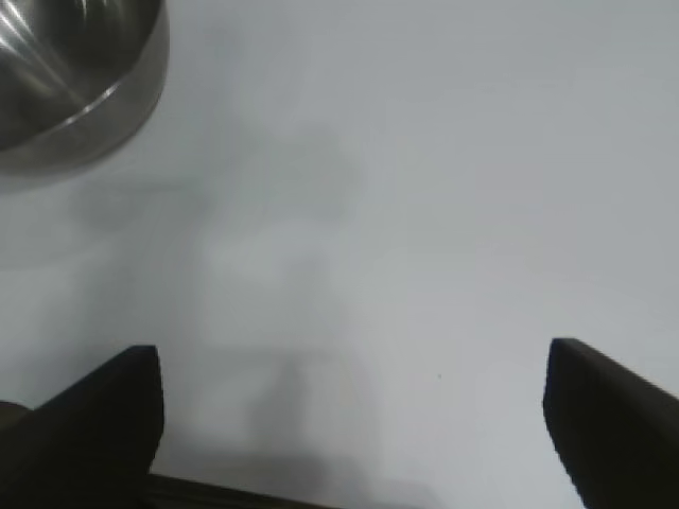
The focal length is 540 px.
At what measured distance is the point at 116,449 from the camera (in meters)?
0.100

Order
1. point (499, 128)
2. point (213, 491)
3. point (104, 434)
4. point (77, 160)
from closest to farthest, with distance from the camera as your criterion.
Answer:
point (104, 434) → point (213, 491) → point (77, 160) → point (499, 128)

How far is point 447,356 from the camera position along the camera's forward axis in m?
0.329

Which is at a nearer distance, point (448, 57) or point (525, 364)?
point (525, 364)

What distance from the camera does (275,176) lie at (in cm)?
37.9

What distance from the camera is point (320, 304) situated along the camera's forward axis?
0.341 meters

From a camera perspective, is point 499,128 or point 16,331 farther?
point 499,128

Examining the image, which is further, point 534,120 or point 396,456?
point 534,120

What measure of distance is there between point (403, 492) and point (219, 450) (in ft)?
0.343

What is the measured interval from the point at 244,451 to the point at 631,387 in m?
0.252

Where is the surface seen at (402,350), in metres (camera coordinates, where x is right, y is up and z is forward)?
(0.036, -0.065, 0.330)

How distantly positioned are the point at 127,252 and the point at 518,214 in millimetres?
259

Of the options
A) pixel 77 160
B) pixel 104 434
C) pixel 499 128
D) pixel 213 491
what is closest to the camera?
pixel 104 434

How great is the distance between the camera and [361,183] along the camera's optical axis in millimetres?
378

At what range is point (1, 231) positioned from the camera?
14.08 inches

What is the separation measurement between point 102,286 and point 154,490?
0.126 m

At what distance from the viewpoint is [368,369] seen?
32.5 cm

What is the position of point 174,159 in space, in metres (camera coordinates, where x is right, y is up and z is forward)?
(-0.118, 0.058, 0.383)

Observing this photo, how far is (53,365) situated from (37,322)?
3.0 centimetres

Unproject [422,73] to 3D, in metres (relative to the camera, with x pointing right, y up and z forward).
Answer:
(0.061, 0.130, 0.419)

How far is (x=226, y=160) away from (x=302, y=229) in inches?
3.03

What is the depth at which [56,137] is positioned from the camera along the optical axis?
0.301 m

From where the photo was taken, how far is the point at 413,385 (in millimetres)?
322
